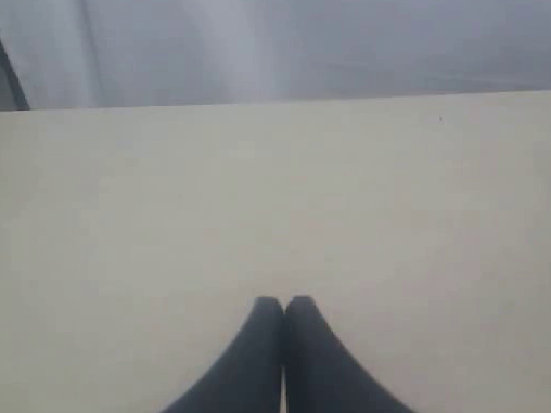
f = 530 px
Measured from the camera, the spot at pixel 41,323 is 38.7 cm away.
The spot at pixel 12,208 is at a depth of 52.4 cm.
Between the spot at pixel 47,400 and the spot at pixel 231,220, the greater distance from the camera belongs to the spot at pixel 231,220.
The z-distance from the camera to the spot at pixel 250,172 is 56.3 cm.
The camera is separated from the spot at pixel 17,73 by 86.7 cm.
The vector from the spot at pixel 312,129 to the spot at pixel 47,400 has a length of 42.2 cm.
